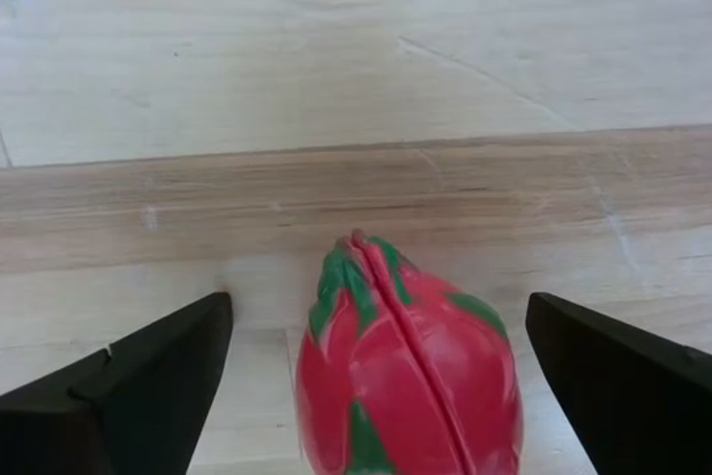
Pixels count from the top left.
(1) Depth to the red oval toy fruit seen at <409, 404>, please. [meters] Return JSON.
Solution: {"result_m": 0.069}
